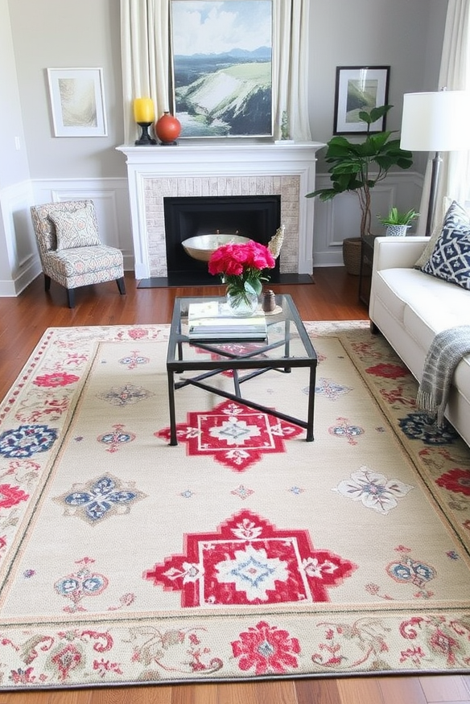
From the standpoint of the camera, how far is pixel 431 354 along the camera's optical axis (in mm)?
2937

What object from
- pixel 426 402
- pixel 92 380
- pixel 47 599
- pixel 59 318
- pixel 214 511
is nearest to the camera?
pixel 47 599

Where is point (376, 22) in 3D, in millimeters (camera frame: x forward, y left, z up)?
(5388, -1234, 2881)

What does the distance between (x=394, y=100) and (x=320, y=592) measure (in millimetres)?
4843

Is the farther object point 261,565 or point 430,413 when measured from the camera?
point 430,413

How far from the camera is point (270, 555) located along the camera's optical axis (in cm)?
227

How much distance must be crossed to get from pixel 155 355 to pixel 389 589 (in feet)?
7.57

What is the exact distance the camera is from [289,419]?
10.1 feet

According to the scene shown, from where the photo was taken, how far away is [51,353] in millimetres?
4114

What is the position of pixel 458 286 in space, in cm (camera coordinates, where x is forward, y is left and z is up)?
(370, -133, 39)

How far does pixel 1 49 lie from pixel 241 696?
5.17 meters

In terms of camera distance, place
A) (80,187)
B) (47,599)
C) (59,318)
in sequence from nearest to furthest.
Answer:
1. (47,599)
2. (59,318)
3. (80,187)

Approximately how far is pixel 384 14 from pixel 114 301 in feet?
11.2

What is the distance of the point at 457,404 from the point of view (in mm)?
2864

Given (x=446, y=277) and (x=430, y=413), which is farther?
(x=446, y=277)

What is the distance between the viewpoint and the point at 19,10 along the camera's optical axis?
17.3 ft

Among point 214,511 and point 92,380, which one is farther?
point 92,380

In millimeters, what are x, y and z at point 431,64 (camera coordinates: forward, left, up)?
(5319, -1695, 2479)

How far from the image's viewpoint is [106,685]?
1779 millimetres

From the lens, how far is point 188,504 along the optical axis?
100 inches

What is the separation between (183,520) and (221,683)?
74 centimetres

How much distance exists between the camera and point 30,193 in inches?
225

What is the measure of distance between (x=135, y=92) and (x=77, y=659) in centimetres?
476
